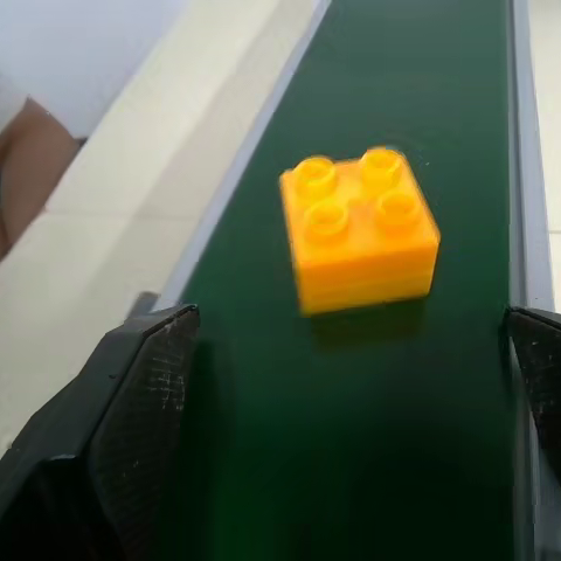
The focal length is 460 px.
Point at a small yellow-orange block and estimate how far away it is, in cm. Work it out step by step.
Position in the image: (360, 230)
Edges: (289, 240), (432, 215)
Apparent size = sqrt((432 - 289)^2 + (240 - 215)^2) = 145 px
Real size: about 3.1 cm
Distance from the camera = focal length * real size / apparent size = 460 * 3.1 / 145 = 9.8 cm
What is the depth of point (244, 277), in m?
0.119
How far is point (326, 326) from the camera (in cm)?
10.7
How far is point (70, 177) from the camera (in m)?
0.282
